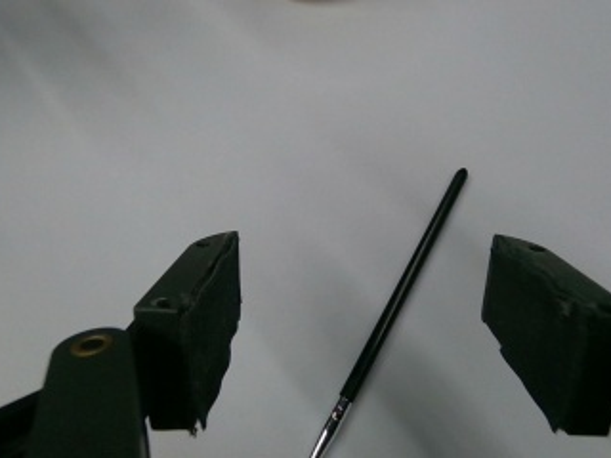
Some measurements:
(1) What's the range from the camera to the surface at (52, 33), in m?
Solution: about 0.292 m
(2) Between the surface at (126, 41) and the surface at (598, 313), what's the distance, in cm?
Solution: about 30.0 cm
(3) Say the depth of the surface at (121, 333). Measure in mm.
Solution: about 71 mm
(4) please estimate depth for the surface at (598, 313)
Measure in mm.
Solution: about 66 mm
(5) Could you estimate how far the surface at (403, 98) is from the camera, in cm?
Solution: about 21.7 cm
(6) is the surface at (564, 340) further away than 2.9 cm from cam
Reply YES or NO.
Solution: YES
